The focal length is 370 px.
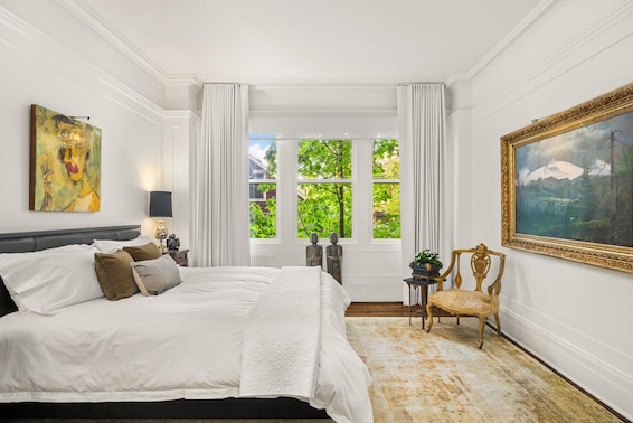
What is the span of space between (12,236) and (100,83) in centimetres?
170

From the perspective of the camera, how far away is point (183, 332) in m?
2.07

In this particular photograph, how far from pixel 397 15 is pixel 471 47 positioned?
113 cm

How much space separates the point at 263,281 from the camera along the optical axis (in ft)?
10.5

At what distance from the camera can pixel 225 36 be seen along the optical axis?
3654 mm

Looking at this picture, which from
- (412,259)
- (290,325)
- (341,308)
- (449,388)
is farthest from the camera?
(412,259)

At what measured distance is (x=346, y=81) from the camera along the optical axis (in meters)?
4.84

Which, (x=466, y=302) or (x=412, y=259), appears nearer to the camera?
(x=466, y=302)

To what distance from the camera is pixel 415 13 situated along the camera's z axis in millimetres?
3197

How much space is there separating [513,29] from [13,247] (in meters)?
4.35

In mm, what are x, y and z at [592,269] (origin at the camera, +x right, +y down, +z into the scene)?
(1924, 402, 2522)

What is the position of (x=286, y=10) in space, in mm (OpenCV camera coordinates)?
(-248, -1698, 3165)

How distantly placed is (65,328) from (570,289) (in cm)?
338

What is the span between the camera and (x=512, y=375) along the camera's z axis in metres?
2.78

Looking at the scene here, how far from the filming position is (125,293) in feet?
8.67

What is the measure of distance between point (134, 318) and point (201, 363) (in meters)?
0.50

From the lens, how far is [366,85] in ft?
16.4

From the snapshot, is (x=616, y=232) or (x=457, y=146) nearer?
(x=616, y=232)

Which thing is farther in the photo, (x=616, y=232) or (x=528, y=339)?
(x=528, y=339)

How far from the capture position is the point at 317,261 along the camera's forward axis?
202 inches

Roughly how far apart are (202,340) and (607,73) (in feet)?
9.98

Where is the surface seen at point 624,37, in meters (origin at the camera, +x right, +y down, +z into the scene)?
(1.92, -1.09, 2.25)

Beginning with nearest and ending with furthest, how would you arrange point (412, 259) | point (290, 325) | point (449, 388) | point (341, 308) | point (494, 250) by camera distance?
point (290, 325), point (449, 388), point (341, 308), point (494, 250), point (412, 259)
